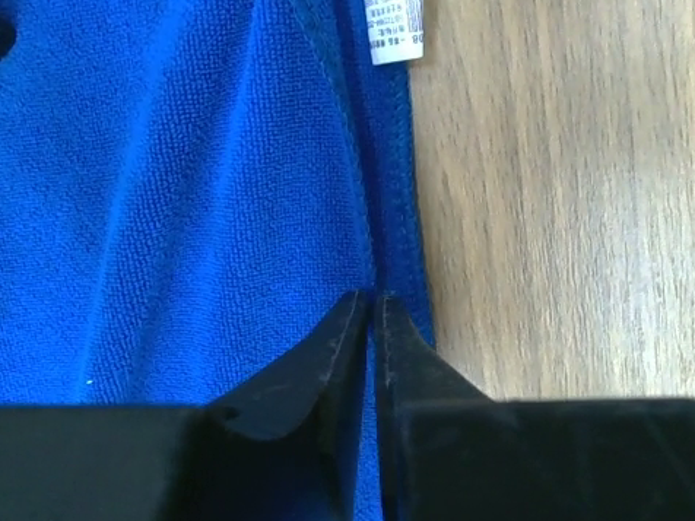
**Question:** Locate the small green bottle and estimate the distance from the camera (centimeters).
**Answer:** not visible

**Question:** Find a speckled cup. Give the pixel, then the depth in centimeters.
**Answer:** no speckled cup in this image

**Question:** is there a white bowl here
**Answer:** no

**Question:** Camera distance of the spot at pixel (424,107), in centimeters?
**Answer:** roughly 14.4cm

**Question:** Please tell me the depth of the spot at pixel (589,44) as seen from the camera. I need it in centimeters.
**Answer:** roughly 13.2cm

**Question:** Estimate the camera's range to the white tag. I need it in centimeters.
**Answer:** roughly 13.2cm

